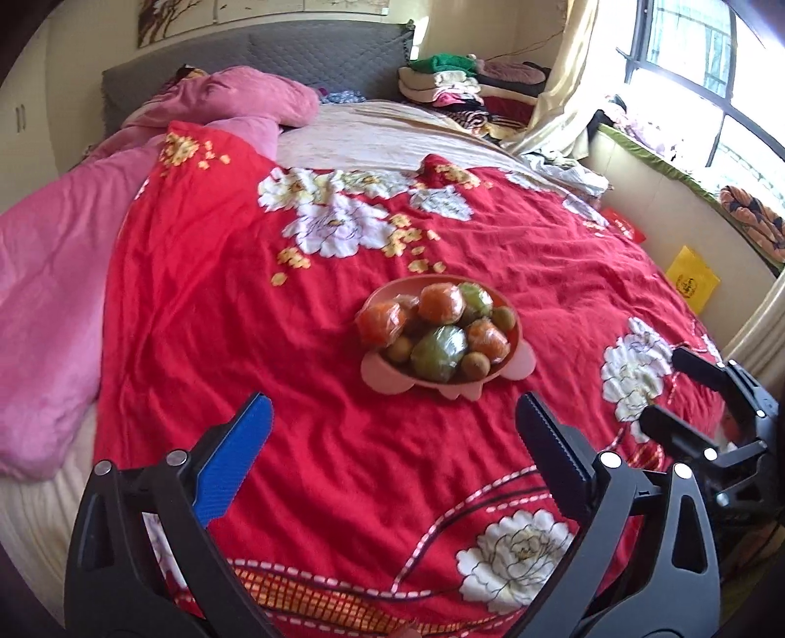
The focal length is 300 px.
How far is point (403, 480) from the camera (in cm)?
19.5
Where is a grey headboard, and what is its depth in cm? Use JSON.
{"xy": [355, 56], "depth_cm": 140.6}
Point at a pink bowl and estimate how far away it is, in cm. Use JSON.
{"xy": [377, 371], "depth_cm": 24.4}
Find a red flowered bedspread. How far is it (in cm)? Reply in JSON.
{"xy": [377, 512], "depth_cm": 17.6}
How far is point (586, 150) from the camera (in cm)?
144.3
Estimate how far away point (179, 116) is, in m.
0.535
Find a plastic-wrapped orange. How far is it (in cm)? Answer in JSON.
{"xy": [442, 304], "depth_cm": 25.7}
